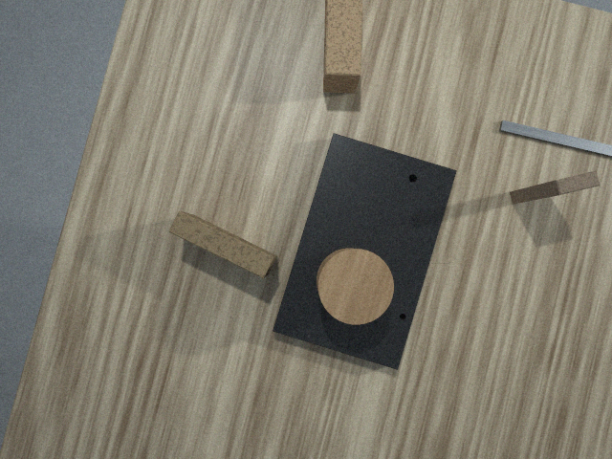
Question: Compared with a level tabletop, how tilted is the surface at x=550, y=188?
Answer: about 90°

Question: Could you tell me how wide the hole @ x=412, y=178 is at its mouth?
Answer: about 0.6 cm

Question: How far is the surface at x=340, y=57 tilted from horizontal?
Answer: about 0°

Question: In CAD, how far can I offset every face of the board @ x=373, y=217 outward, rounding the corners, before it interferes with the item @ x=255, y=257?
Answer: about 1.4 cm

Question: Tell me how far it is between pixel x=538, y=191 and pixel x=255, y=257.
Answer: about 19.9 cm

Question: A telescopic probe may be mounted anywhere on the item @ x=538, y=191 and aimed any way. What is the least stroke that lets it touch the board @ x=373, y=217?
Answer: about 4.8 cm

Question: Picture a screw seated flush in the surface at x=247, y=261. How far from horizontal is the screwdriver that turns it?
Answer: about 90°

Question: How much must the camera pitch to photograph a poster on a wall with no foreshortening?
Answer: about 88°

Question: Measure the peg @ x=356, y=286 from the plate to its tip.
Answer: about 4.5 cm

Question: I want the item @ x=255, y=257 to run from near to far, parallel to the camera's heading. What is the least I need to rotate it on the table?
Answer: about 66°

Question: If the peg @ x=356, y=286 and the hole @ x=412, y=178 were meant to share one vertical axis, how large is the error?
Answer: about 9.0 cm

